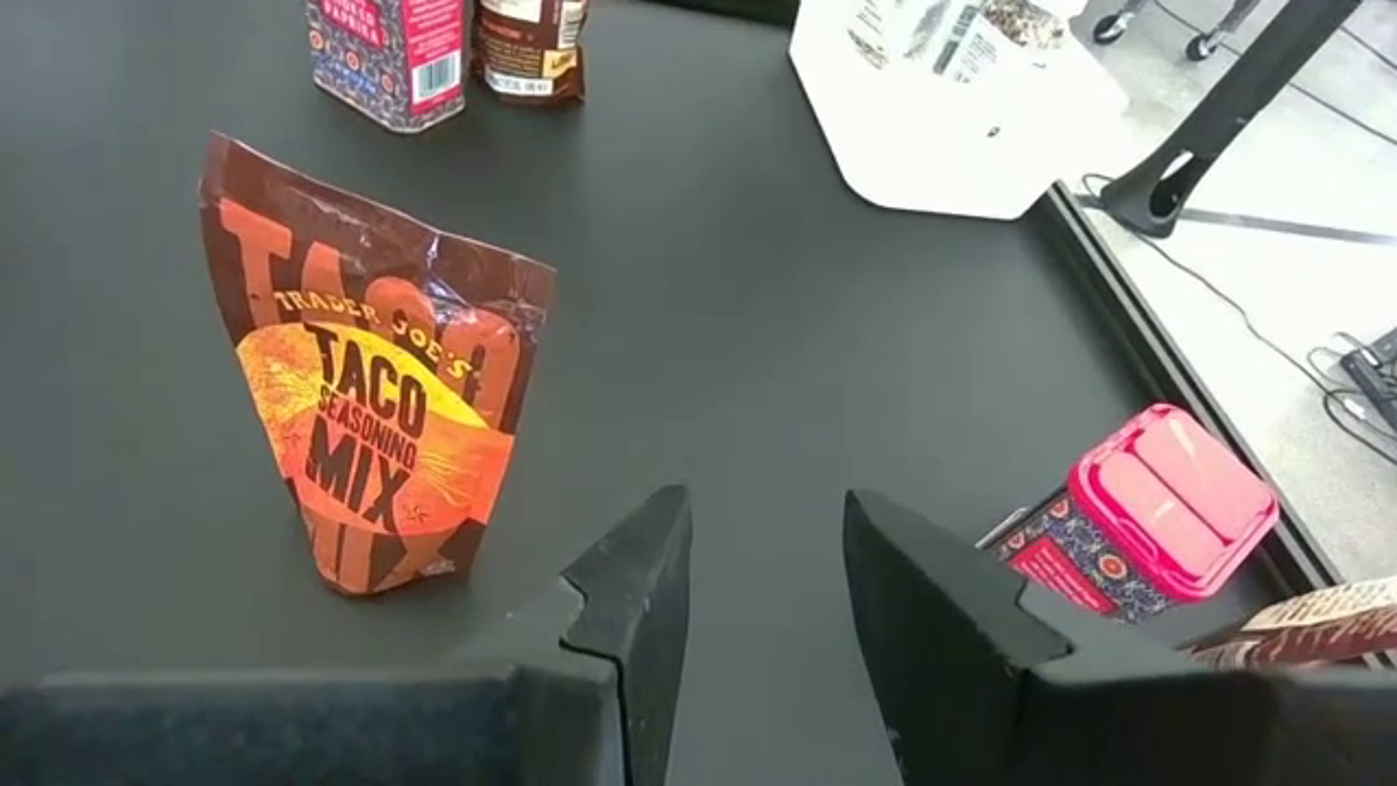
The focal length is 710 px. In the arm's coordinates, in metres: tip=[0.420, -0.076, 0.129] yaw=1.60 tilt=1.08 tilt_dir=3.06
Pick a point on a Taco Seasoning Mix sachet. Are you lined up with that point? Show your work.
Taco Seasoning Mix sachet: at (376, 415)
Going straight down, the gripper lands at: (643, 745)
Error right in the image ≈ -0.082 m
Error up in the image ≈ 0.052 m
Image right, in the arm's axes = (cos(yaw), sin(yaw)) = (cos(1.60), sin(1.60)) = (-0.029, 1.000)
Image up, in the arm's axes = (-sin(yaw), cos(yaw)) = (-1.000, -0.029)
Move = error right × image right + error up × image up = -0.082 × (-0.029, 1.000) + 0.052 × (-1.000, -0.029) = (-0.050, -0.084) m
Target = tip + move = (0.420, -0.076) + (-0.050, -0.084) = (0.370, -0.160) m
Distance to move = √((-0.050)² + (-0.084)²) = 0.098 m
Lined up (within 0.02 m)? 0.098 ≥ 0.02, so no
